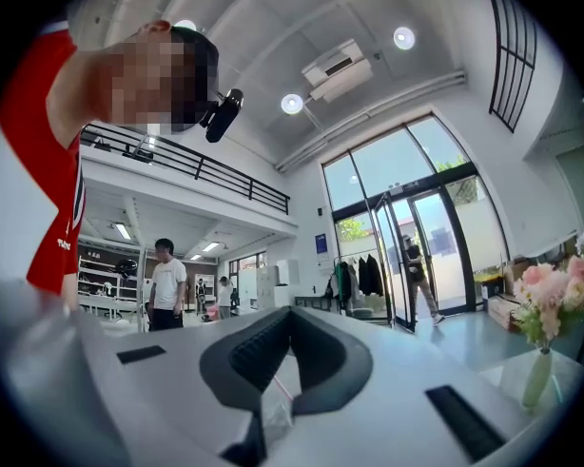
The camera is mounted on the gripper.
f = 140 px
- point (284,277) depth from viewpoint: 3.54 meters
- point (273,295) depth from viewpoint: 3.57 meters
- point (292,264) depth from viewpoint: 3.61 meters
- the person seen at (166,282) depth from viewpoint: 1.63 meters
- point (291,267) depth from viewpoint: 3.56 meters
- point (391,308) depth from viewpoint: 2.32 meters
